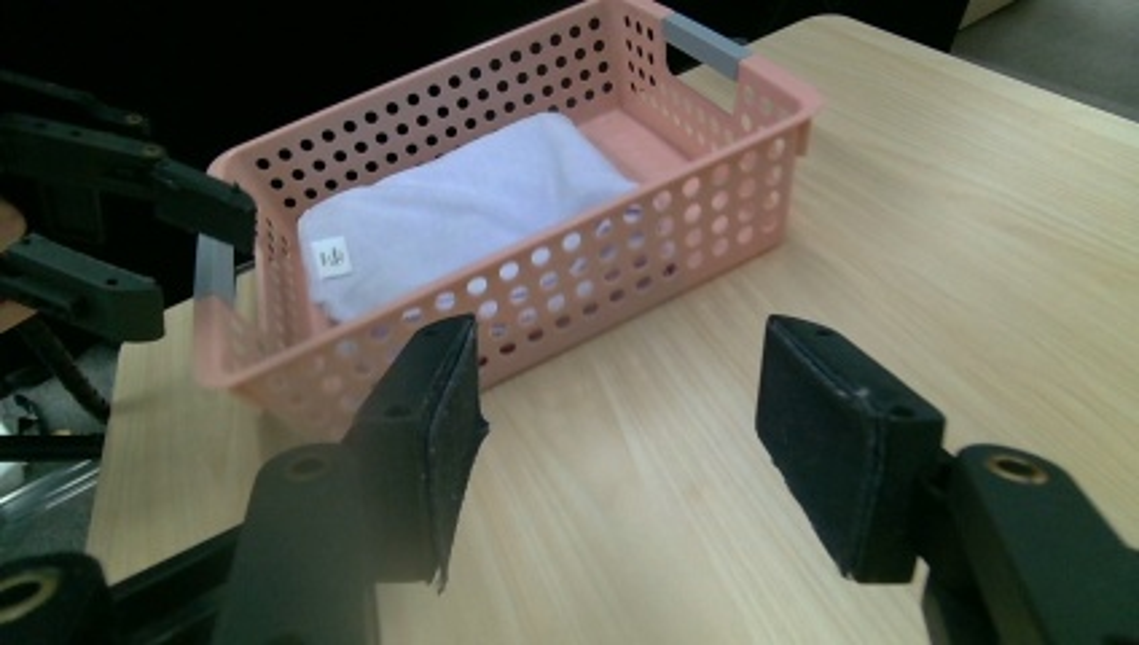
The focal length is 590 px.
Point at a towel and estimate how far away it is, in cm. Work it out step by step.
Position in the image: (396, 232)
Edge pixels: (309, 273), (589, 143)
Apparent size = sqrt((589 - 309)^2 + (273 - 143)^2) = 309 px
Physical size ≈ 18.9 cm
Depth = focal length * physical size / apparent size = 590 * 18.9 / 309 = 36.1 cm
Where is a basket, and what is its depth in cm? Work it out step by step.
Position in the image: (586, 262)
Edge pixels: (194, 336), (802, 84)
Apparent size = sqrt((802 - 194)^2 + (336 - 84)^2) = 658 px
Physical size ≈ 29.7 cm
Depth = focal length * physical size / apparent size = 590 * 29.7 / 658 = 26.6 cm
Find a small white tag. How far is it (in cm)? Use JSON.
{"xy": [329, 248], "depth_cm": 35.1}
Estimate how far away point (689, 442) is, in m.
0.26
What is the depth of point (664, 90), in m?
0.39
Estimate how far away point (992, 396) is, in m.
0.24
